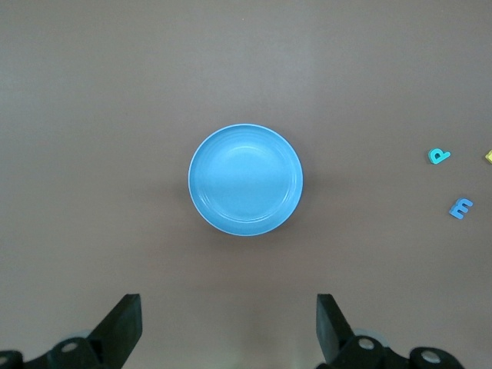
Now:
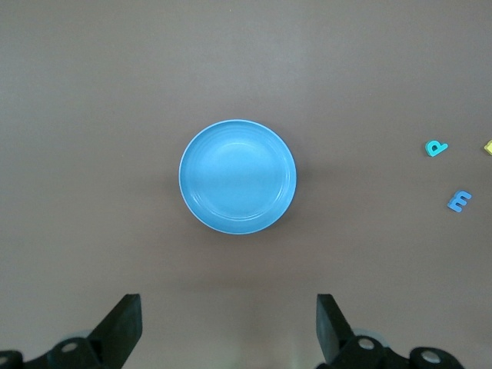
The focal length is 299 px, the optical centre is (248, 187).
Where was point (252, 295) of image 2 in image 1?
[256, 297]
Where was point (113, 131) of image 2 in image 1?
[125, 132]
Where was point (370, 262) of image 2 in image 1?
[373, 266]
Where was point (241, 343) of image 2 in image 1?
[243, 344]
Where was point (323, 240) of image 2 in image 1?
[327, 243]
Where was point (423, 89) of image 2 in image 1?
[427, 99]
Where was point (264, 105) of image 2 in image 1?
[272, 111]
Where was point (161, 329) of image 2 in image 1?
[165, 329]
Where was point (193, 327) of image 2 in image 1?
[196, 328]
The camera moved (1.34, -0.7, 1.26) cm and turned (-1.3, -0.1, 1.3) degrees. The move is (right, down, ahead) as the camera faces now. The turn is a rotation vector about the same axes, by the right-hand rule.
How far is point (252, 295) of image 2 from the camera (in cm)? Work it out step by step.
In image 1: (256, 297)
Lens distortion: small
With the camera's turn undone = (256, 297) rotated by (1.3, 0.1, -1.3) degrees = (259, 289)
Shift in x = 259 - 252 = 7 px, too small to triangulate
Depth ~ 57.7 cm
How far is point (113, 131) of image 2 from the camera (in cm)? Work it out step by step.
In image 1: (125, 132)
Lens distortion: small
With the camera's turn undone = (125, 132) rotated by (1.3, 0.1, -1.3) degrees = (124, 128)
Shift in x = 124 - 113 = 11 px
Pixels from centre = 124 - 248 = -124 px
Depth = (focal length * move right - pixels from centre * move ahead) / shift = (299 * 1.34 - (-124) * 1.26) / 11 = (400.66 - (-156.24)) / 11 = 556.9 / 11 = 50.6 cm
